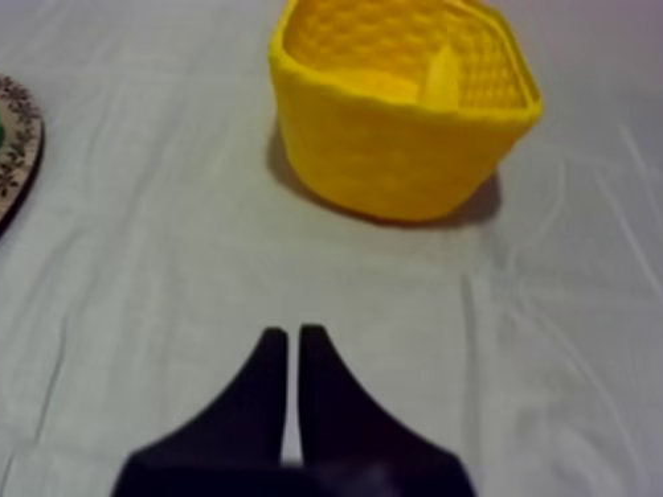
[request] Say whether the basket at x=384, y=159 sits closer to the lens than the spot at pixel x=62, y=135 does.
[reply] Yep
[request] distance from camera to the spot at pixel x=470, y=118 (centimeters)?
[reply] 27.4 centimeters
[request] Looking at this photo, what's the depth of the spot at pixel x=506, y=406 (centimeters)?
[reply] 28.2 centimeters
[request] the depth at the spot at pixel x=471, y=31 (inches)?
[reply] 16.4 inches
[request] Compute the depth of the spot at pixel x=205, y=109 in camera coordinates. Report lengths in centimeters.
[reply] 41.1 centimeters
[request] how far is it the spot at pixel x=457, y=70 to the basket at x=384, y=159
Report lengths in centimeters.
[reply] 18.9 centimeters
